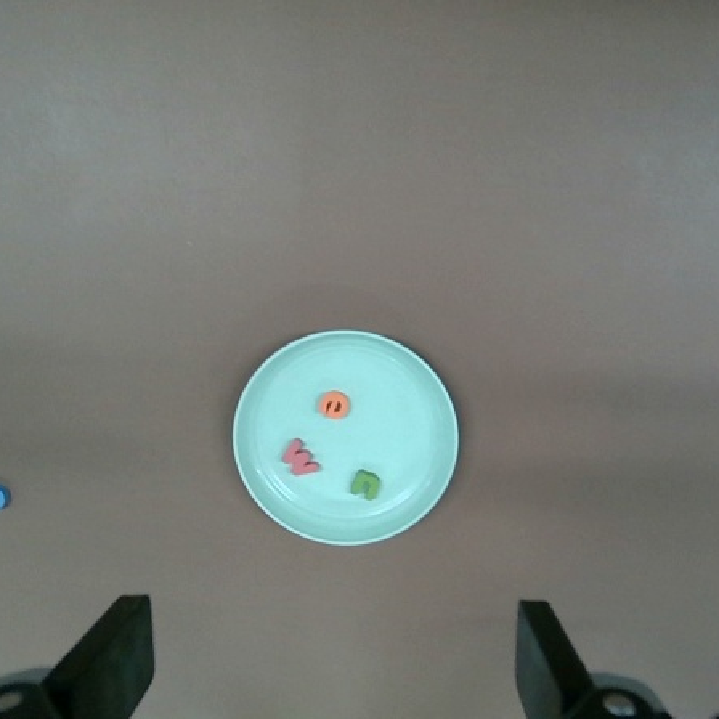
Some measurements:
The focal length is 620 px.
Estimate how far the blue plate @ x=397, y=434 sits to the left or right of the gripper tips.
Right 2.9 cm.
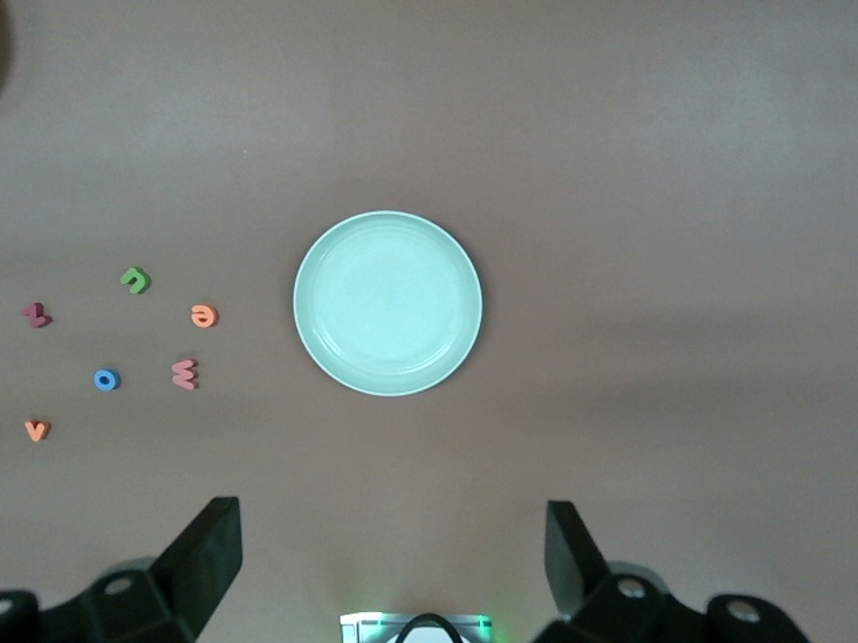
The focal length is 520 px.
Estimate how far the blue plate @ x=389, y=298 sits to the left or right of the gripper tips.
Left 3.1 cm.
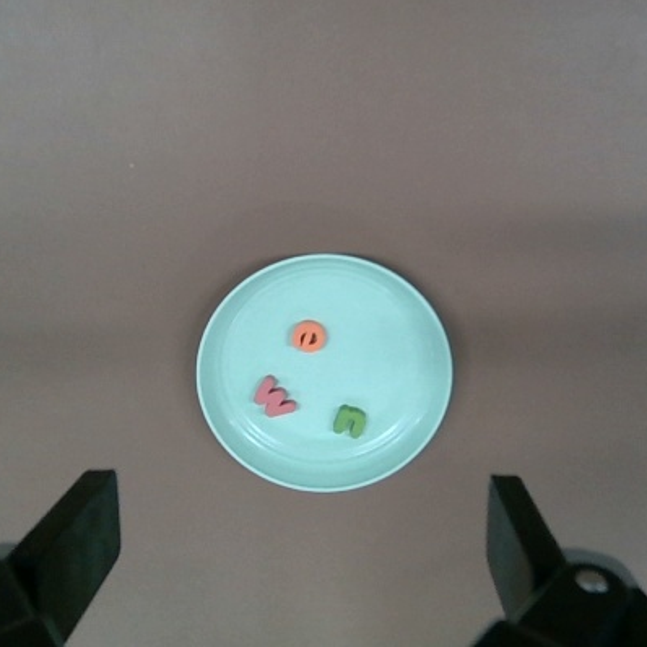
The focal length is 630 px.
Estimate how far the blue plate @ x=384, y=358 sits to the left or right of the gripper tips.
Right 4.1 cm.
